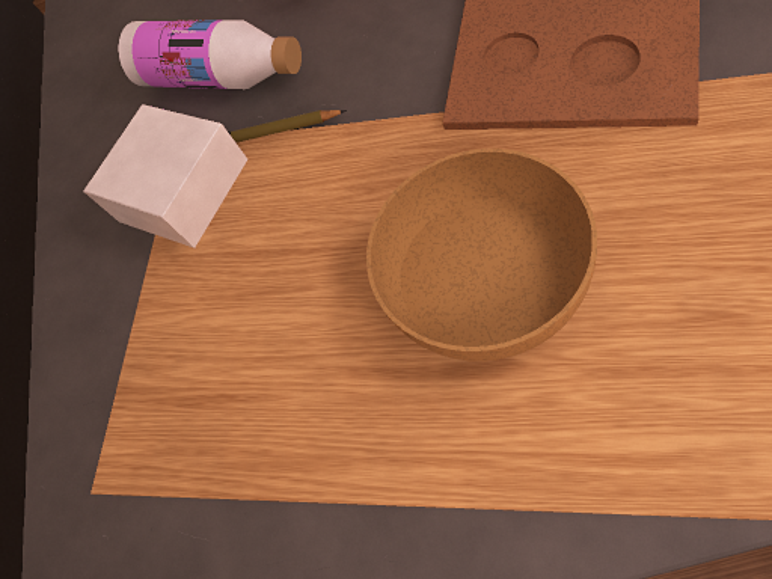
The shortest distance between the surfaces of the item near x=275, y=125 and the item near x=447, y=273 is 12.3 cm.
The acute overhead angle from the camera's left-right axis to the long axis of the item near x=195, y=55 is 15 deg.
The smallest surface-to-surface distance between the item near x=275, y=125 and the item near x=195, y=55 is 3.8 cm.
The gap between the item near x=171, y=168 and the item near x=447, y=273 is 15.8 cm.
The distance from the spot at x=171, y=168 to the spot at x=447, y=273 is 23.1 cm.
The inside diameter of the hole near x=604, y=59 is 5.0 cm.
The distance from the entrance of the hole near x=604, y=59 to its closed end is 0.7 cm.
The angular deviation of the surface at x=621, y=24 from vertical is 90 deg.
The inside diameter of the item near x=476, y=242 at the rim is 14.1 cm.
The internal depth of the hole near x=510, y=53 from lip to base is 0.5 cm.
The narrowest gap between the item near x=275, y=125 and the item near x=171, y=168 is 0.5 cm.
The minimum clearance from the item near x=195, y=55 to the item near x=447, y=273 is 17.7 cm.
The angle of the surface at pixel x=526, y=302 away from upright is 90 deg.
